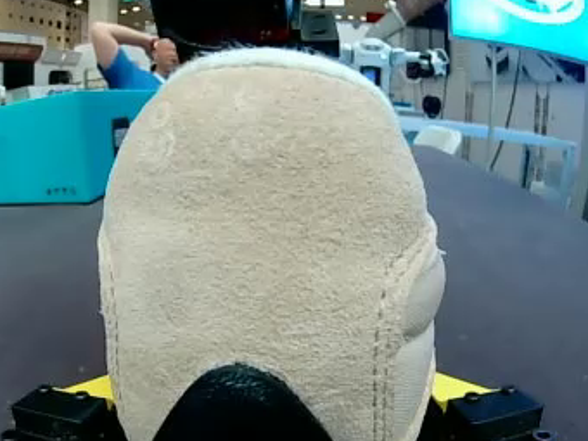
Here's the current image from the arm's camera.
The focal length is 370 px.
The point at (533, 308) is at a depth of 20 cm.
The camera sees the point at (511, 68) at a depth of 337 cm.
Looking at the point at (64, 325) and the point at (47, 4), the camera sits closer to the point at (64, 325).
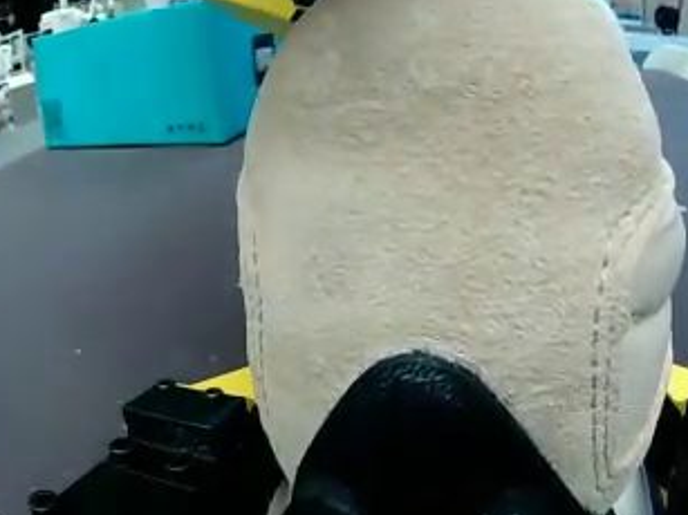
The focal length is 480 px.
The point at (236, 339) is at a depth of 19 cm.
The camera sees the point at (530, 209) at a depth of 6 cm.
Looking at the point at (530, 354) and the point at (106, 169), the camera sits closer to the point at (530, 354).
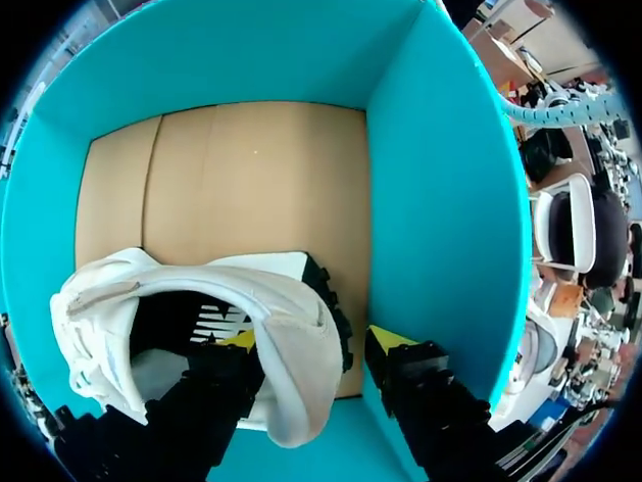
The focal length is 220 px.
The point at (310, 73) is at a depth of 13 cm.
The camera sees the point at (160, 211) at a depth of 15 cm.
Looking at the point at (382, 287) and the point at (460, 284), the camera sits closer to the point at (460, 284).
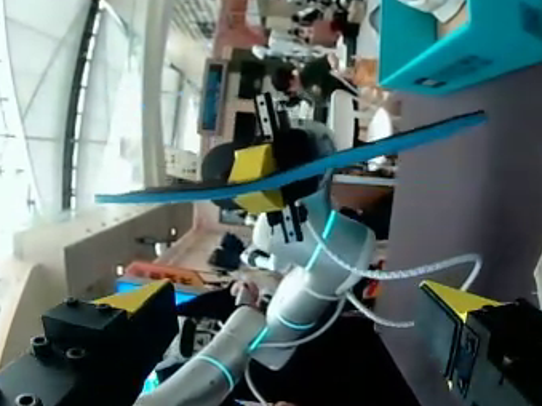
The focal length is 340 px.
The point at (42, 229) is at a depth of 523 cm.
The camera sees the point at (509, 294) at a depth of 37 cm.
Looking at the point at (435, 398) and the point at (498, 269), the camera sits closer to the point at (498, 269).
